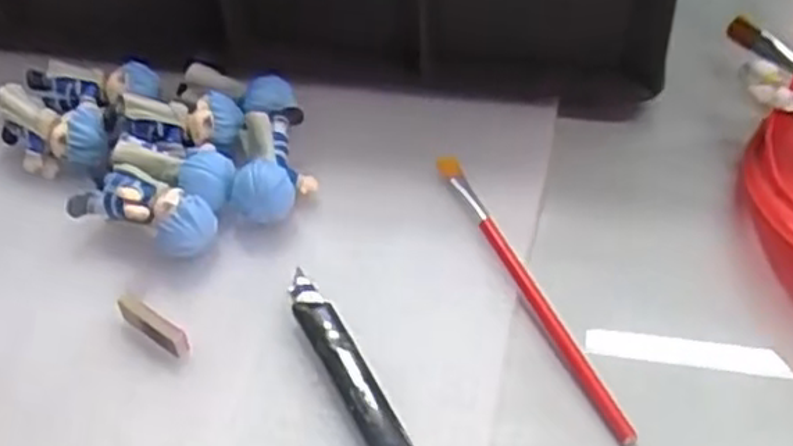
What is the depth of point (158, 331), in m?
0.35
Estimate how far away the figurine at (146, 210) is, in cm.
38.6
